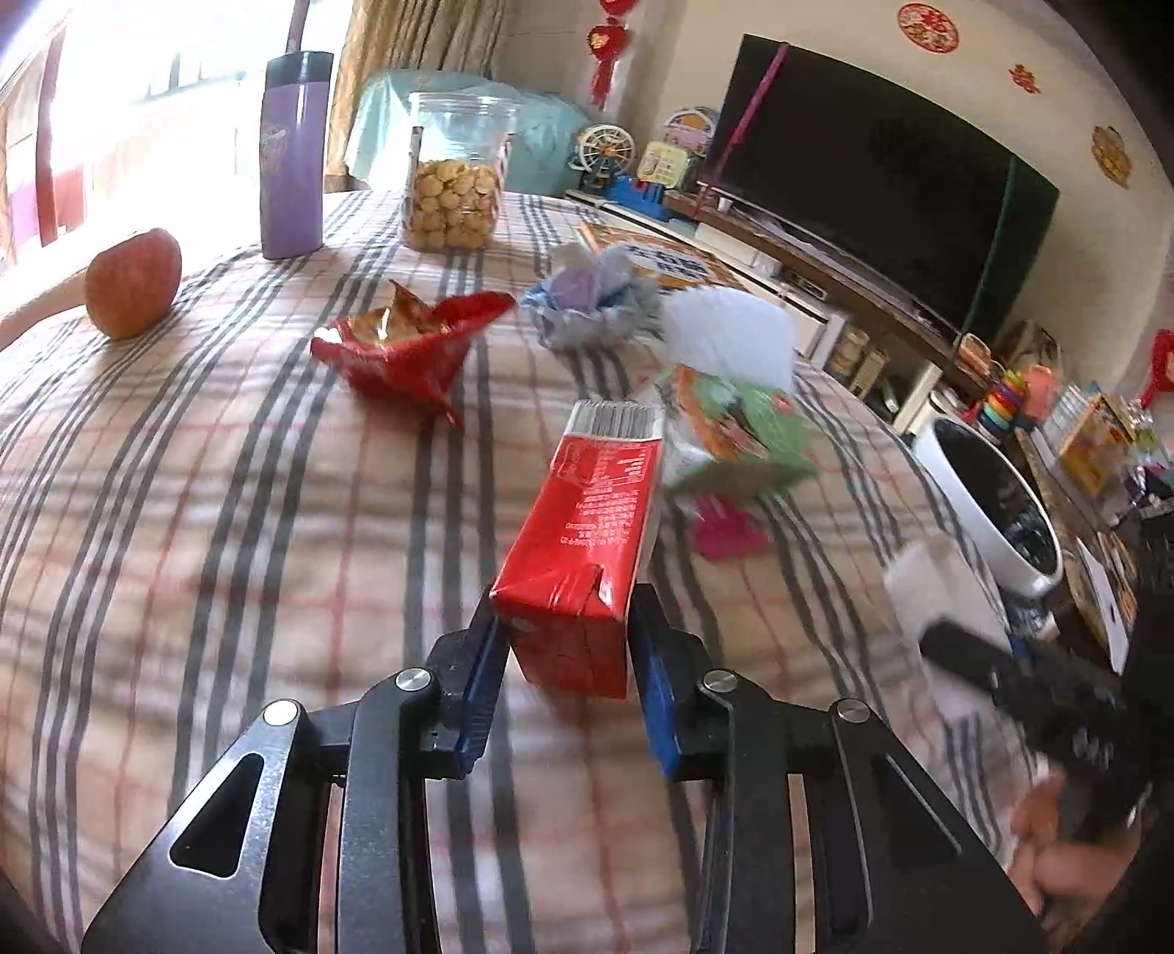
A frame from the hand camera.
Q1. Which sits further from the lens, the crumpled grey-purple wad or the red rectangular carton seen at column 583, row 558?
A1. The crumpled grey-purple wad.

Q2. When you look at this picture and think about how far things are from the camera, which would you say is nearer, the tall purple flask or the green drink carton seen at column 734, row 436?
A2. The green drink carton.

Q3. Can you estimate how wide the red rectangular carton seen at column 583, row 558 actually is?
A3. ~0.030 metres.

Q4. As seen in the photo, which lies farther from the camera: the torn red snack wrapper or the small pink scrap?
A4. The small pink scrap.

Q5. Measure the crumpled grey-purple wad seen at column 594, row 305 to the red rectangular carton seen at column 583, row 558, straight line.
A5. ~0.187 metres.

